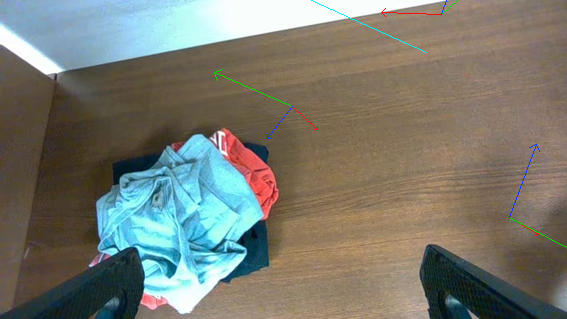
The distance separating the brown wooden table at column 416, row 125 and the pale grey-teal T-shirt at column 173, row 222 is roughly 45.2 cm.
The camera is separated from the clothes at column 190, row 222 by 39.4 cm.
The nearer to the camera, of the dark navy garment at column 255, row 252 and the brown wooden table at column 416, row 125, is the dark navy garment.
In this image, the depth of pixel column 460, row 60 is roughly 57.1 cm.
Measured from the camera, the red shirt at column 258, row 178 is 47.6 cm away.
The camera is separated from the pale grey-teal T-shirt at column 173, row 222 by 38.2 cm.
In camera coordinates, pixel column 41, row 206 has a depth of 58.2 cm.
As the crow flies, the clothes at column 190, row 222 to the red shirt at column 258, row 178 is 13.1 cm.
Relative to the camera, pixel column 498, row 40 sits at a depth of 57.6 cm.
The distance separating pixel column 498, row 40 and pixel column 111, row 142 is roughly 83.0 cm.
